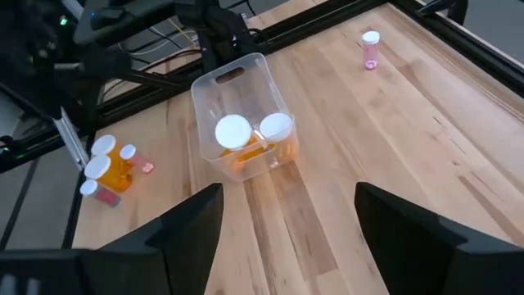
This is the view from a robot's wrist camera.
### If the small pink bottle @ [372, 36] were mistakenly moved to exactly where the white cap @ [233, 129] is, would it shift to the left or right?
left

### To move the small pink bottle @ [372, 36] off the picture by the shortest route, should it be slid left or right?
right

